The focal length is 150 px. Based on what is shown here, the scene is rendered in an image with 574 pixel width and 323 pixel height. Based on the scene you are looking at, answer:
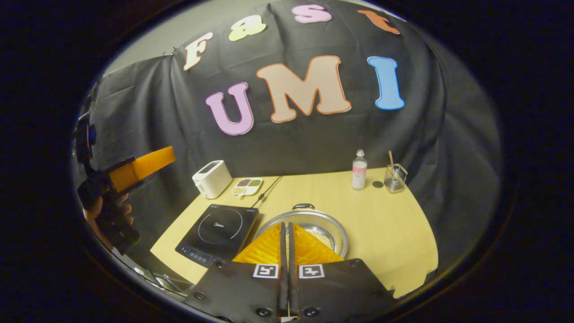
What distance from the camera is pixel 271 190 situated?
2.442 feet

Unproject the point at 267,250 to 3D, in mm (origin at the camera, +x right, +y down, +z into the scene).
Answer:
(-15, 72, 89)

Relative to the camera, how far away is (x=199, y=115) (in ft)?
2.291

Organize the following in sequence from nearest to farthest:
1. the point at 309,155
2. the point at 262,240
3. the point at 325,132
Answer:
1. the point at 262,240
2. the point at 325,132
3. the point at 309,155

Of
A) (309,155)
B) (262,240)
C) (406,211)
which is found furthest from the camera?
(309,155)

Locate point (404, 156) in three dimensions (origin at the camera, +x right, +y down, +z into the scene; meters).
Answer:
(0.647, -0.056, 0.606)

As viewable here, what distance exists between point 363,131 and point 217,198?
34.33 inches

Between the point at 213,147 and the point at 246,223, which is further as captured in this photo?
the point at 213,147

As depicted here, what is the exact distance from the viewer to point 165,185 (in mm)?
704

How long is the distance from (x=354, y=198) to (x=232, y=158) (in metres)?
0.711

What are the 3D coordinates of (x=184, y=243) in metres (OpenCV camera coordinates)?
(-0.377, 0.325, 0.345)

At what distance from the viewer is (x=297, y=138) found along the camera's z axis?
70.4cm

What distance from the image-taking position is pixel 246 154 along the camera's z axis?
80.3cm

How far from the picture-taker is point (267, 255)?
8.4cm

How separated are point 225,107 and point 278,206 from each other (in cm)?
62.4

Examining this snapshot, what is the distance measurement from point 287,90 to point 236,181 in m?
0.673

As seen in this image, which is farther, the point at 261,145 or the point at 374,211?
the point at 261,145

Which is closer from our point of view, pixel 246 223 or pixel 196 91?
pixel 246 223

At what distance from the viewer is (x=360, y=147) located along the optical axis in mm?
660

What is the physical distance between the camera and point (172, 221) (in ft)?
2.269

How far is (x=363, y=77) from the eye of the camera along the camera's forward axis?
466mm

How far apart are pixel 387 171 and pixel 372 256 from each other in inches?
17.34

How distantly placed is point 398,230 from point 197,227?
733 mm
